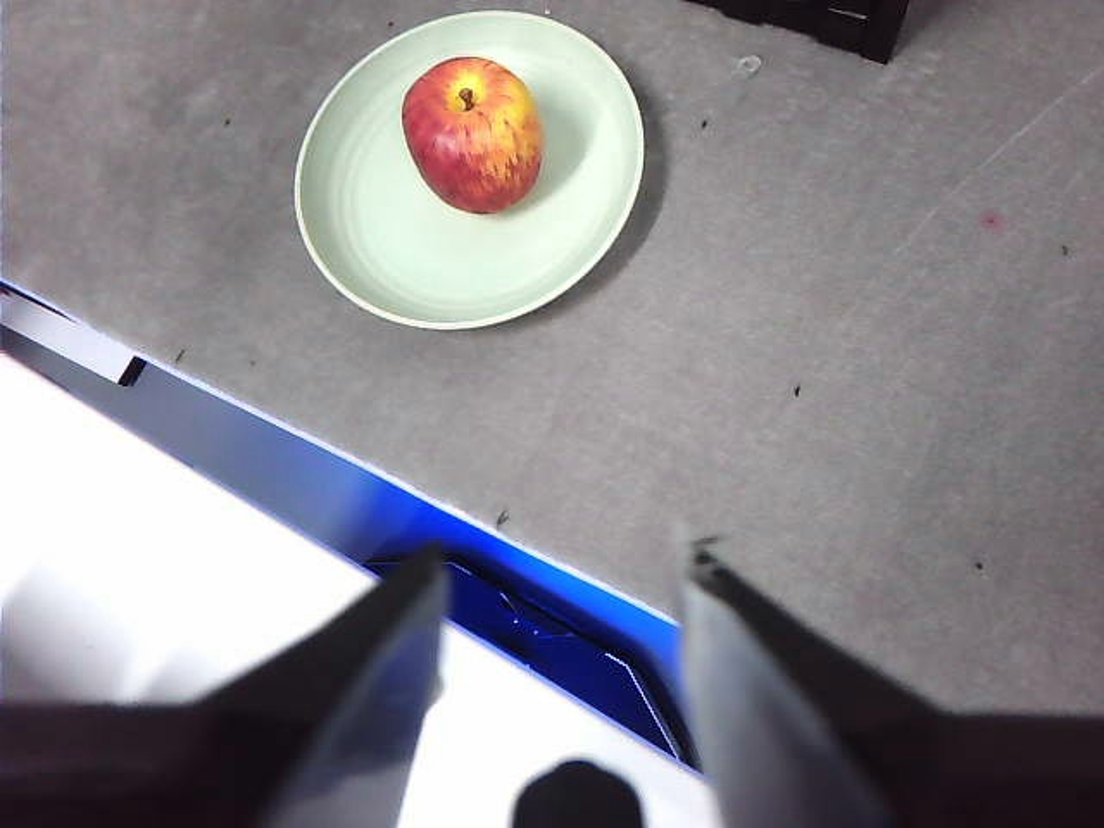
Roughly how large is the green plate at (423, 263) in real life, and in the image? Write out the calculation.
Actual size ≈ 19.7 cm
Edge pixels: (309, 250), (630, 90)
Size in pixels = √((630 − 309)² + (250 − 90)²) = 359 px
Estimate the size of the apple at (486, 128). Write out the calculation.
Actual size ≈ 6.7 cm
Edge pixels: (416, 164), (535, 104)
Size in pixels = √((535 − 416)² + (164 − 104)²) = 133 px
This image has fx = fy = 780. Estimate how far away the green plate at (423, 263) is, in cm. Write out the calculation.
Distance from the camera = focal length × actual size ÷ size in pixels = 780 × 19.7 ÷ 359 = 42.8 cm
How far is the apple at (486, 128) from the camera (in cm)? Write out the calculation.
Distance from the camera = focal length × actual size ÷ size in pixels = 780 × 6.7 ÷ 133 = 39.3 cm
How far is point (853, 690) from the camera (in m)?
0.084
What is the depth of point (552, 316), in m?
0.422
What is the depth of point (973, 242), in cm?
39.4
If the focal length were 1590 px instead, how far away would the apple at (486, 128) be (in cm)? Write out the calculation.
Distance from the camera = focal length × actual size ÷ size in pixels = 1590 × 6.7 ÷ 133 = 80.1 cm
